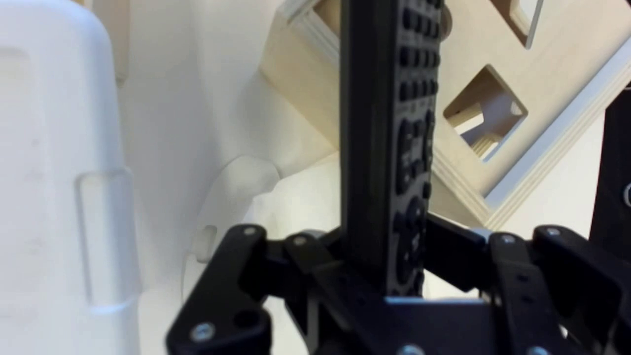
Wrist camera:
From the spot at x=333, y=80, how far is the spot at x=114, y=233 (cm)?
12 centimetres
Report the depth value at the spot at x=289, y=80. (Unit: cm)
23 centimetres
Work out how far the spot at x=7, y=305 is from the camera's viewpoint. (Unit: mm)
154 millimetres
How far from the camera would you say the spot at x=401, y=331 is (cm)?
7 centimetres
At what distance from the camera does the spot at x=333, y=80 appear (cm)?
16 centimetres
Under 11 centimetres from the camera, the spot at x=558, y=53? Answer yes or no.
No
